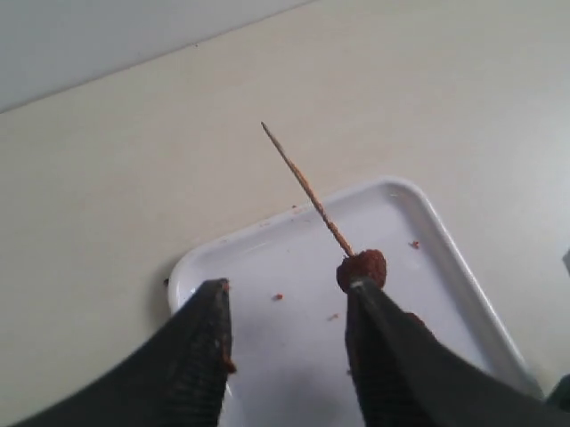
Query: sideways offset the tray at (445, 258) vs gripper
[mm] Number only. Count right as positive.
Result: 116
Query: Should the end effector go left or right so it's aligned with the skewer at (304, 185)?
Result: right
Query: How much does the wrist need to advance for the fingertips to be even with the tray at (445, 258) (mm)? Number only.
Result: 181
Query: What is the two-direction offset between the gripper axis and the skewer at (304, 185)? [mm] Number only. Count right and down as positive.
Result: (14, 38)
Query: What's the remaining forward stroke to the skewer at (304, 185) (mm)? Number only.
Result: 210
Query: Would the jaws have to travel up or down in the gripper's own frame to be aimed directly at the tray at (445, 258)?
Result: down
